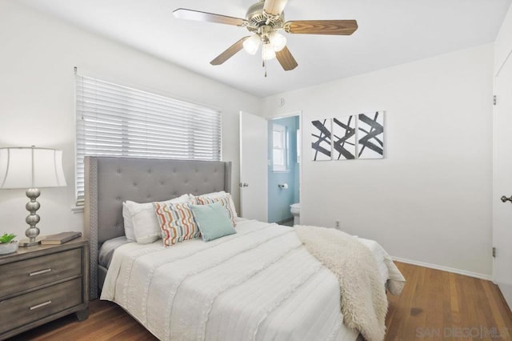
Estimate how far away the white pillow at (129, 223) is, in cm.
216.2
